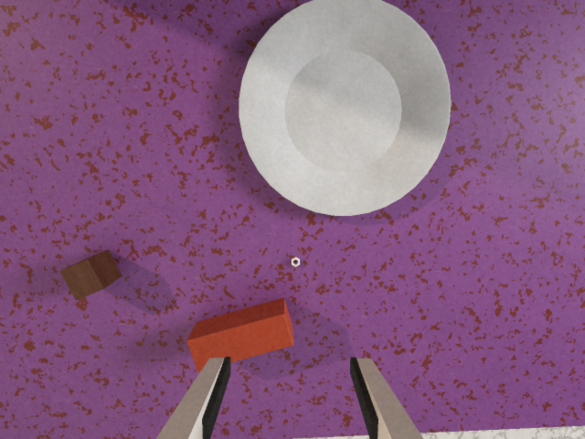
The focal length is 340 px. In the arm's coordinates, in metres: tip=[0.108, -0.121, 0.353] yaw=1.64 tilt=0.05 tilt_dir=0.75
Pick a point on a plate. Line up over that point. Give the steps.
Plate: at (345, 105)
Where the gripper would land: (283, 227)
Error right in the image ≈ 0.069 m
Error up in the image ≈ 0.138 m
Image right, in the arm's axes = (cos(yaw), sin(yaw)) = (cos(1.64), sin(1.64)) = (-0.069, 0.998)
Image up, in the arm's axes = (-sin(yaw), cos(yaw)) = (-0.998, -0.069)
Move = error right × image right + error up × image up = 0.069 × (-0.069, 0.998) + 0.138 × (-0.998, -0.069) = (-0.142, 0.059) m
Target = tip + move = (0.108, -0.121) + (-0.142, 0.059) = (-0.034, -0.062) m
Length of the move = √((-0.142)² + 0.059²) = 0.154 m
Lined up before moving (within 0.02 m)? 0.154 ≥ 0.02, so no
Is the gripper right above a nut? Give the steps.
Nut: at (297, 263)
Where the gripper would land: (283, 227)
Error right in the image ≈ 0.016 m
Error up in the image ≈ -0.043 m
Image right, in the arm's axes = (cos(yaw), sin(yaw)) = (cos(1.64), sin(1.64)) = (-0.069, 0.998)
Image up, in the arm's axes = (-sin(yaw), cos(yaw)) = (-0.998, -0.069)
Move = error right × image right + error up × image up = 0.016 × (-0.069, 0.998) + (-0.043) × (-0.998, -0.069) = (0.042, 0.019) m
Target = tip + move = (0.108, -0.121) + (0.042, 0.019) = (0.150, -0.102) m
Length of the move = √(0.042² + 0.019²) = 0.046 m
Lined up (within 0.02 m)? 0.046 ≥ 0.02, so no
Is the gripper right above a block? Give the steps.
Block: at (242, 333)
Where the gripper would land: (283, 227)
Error right in the image ≈ -0.046 m
Error up in the image ≈ -0.107 m
Image right, in the arm's axes = (cos(yaw), sin(yaw)) = (cos(1.64), sin(1.64)) = (-0.069, 0.998)
Image up, in the arm's axes = (-sin(yaw), cos(yaw)) = (-0.998, -0.069)
Move = error right × image right + error up × image up = -0.046 × (-0.069, 0.998) + (-0.107) × (-0.998, -0.069) = (0.110, -0.039) m
Target = tip + move = (0.108, -0.121) + (0.110, -0.039) = (0.218, -0.160) m
Length of the move = √(0.110² + (-0.039)²) = 0.117 m
Lined up (within 0.02 m)? 0.117 ≥ 0.02, so no
